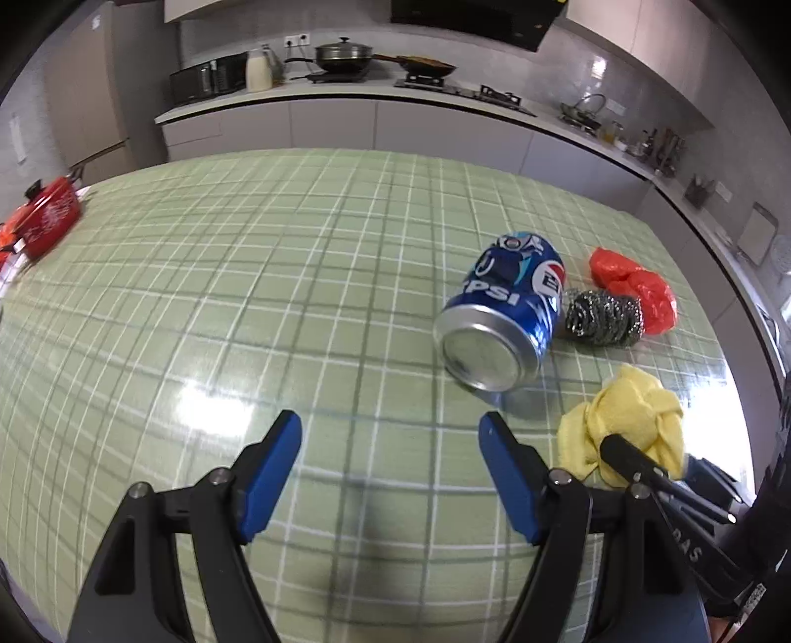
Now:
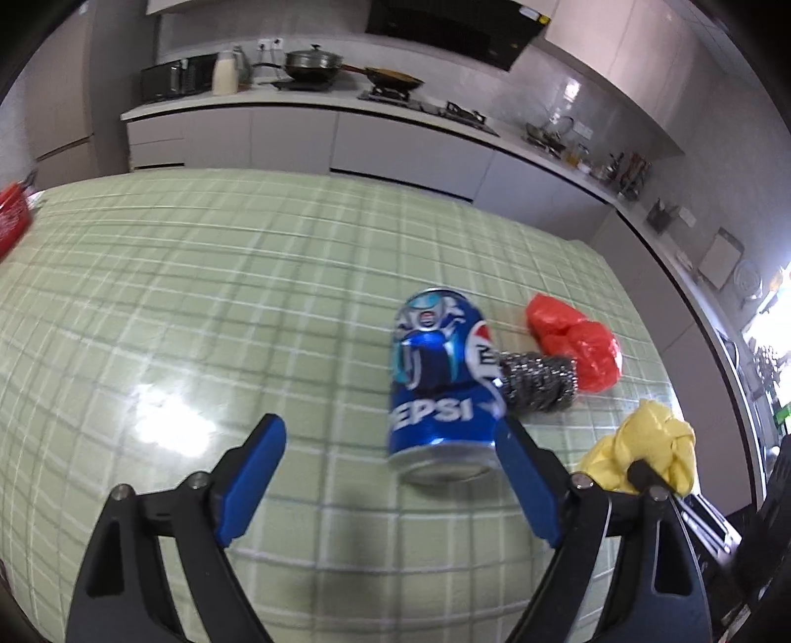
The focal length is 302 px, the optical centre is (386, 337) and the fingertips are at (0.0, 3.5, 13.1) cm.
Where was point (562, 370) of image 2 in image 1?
[629, 305]
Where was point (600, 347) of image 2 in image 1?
[658, 291]
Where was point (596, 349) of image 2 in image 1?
[654, 293]
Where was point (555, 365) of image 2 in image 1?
[623, 301]
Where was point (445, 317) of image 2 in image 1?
[526, 246]
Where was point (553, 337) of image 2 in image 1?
[616, 282]
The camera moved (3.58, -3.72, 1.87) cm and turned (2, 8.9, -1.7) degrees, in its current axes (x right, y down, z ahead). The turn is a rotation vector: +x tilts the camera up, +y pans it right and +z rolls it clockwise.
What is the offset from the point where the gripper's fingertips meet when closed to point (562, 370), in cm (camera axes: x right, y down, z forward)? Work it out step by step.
Match in image 1: (629, 305)
Lens distortion: too large to triangulate
Estimated depth ≈ 19.0 cm
Right of the camera ≈ 12.7 cm
Down from the camera ≈ 2.4 cm
Offset = (right, down, depth) - fingertips = (12.7, 2.4, 19.0) - (0.0, 3.5, 13.1) = (12.7, -1.1, 5.9) cm
Between the fingers? no
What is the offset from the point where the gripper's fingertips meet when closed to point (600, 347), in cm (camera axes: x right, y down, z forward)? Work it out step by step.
Match in image 1: (658, 291)
Lens distortion: too large to triangulate
Estimated depth ≈ 21.4 cm
Right of the camera ≈ 18.6 cm
Down from the camera ≈ 0.8 cm
Offset = (right, down, depth) - fingertips = (18.6, 0.8, 21.4) - (0.0, 3.5, 13.1) = (18.6, -2.7, 8.3) cm
Between the fingers? no
